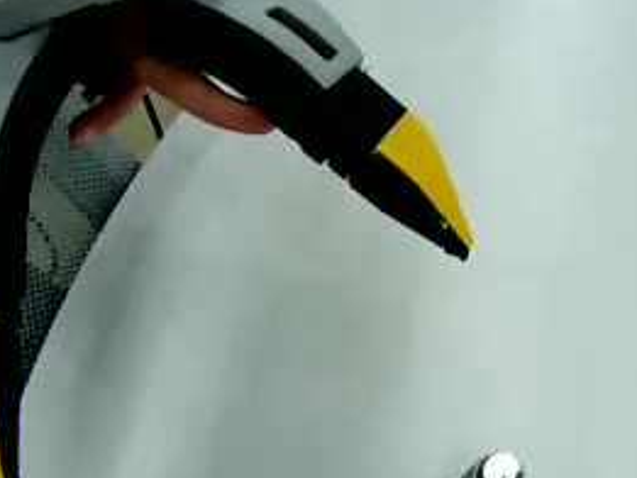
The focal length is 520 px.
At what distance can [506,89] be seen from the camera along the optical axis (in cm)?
31.9

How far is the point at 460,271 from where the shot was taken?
0.778 ft

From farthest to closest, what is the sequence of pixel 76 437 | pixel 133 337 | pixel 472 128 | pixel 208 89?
1. pixel 472 128
2. pixel 133 337
3. pixel 76 437
4. pixel 208 89

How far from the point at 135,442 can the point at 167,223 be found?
0.116 metres

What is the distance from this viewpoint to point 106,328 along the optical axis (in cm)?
23.7

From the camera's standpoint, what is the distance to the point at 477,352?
0.695 ft

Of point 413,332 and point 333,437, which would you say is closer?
point 333,437

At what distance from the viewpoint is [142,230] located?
0.270 m

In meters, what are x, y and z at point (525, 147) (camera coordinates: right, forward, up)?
(0.119, 0.285, 0.058)

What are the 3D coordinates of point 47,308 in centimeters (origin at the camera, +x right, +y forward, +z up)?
(-16.1, 27.4, -3.2)

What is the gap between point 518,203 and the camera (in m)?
0.260

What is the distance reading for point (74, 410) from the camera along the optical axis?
0.700 ft

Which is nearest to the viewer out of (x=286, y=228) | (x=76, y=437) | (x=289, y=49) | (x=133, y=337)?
(x=289, y=49)

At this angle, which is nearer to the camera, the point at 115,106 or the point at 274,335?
the point at 115,106

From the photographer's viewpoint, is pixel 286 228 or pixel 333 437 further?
pixel 286 228

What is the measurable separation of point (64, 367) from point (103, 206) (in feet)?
0.368

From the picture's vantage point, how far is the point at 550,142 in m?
0.288

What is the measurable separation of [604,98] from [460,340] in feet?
0.730

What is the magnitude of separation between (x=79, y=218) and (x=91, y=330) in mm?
89

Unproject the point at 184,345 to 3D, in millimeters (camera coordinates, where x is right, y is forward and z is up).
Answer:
(-62, 227, -46)

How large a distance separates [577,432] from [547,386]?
24mm

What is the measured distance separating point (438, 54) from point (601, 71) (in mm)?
125

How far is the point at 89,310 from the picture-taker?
244mm
